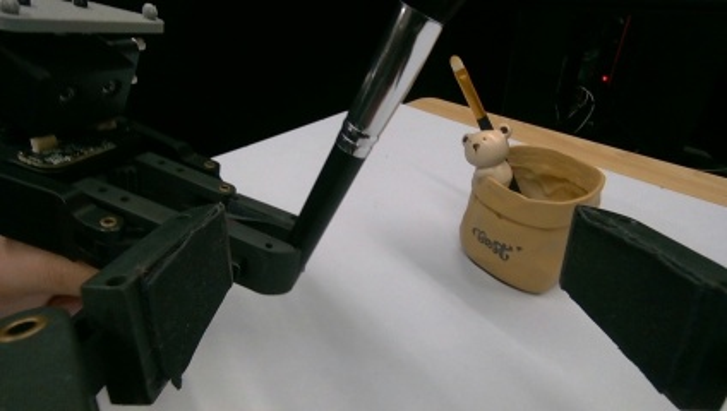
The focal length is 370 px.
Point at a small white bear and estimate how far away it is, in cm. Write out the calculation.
Location: (486, 142)
Edge pixels: (467, 157), (508, 155)
Size in the image = √((508 − 467)² + (157 − 155)²) = 41 px
True size ≈ 2.5 cm
Distance from the camera = focal length × true size / size in the image = 370 × 2.5 / 41 = 22.6 cm
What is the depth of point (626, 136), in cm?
152.7
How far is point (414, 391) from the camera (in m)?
0.21
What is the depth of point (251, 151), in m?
0.49
